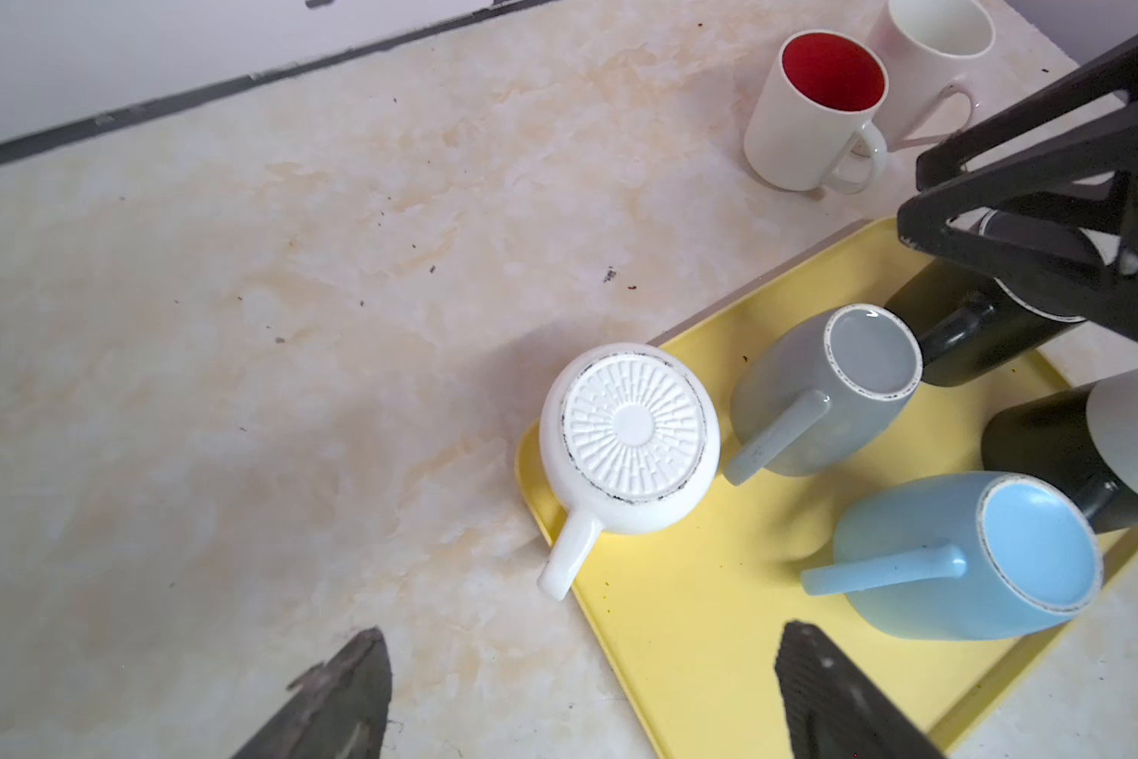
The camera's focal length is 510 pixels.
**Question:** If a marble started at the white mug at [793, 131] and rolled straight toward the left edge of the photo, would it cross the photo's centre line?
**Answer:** yes

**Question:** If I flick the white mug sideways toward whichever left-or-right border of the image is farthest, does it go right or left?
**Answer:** left

